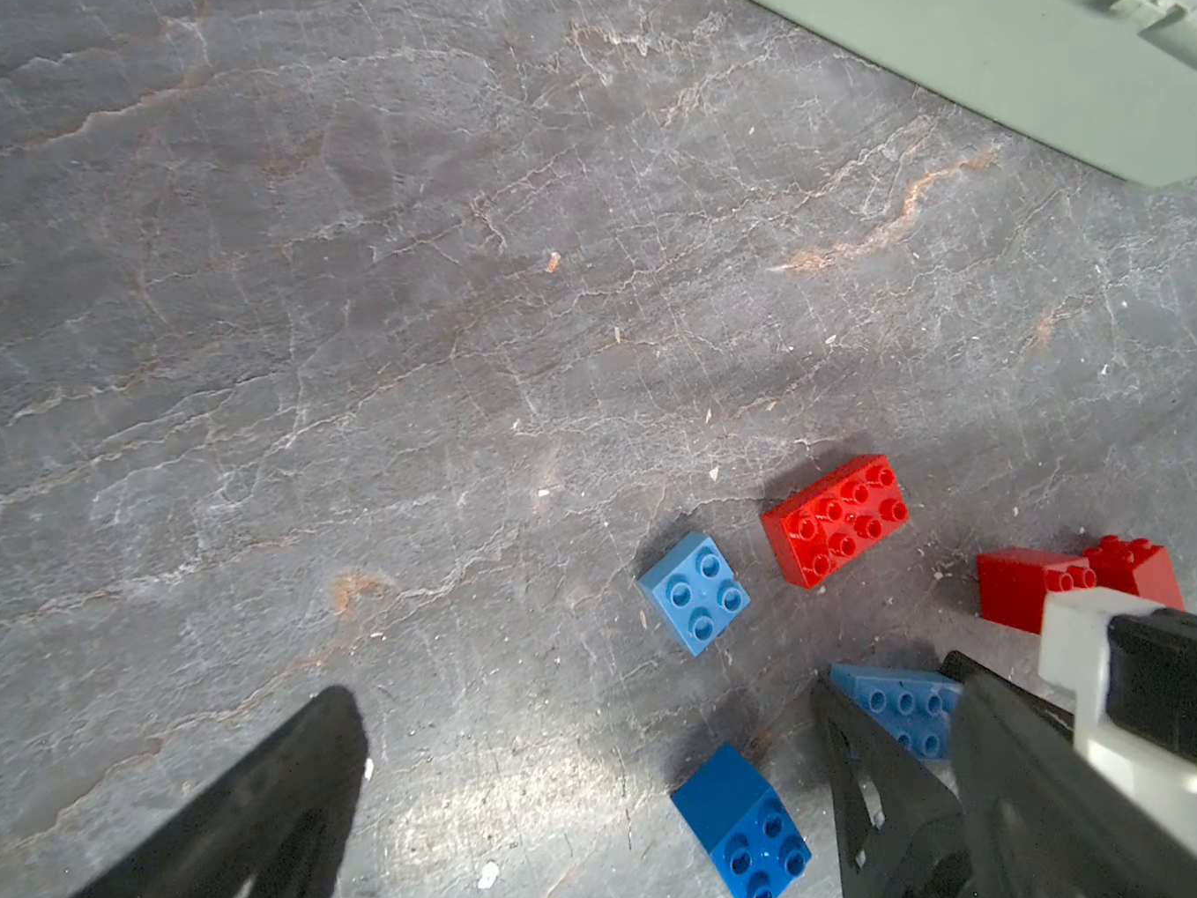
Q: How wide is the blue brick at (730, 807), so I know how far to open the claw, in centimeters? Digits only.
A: 3.2
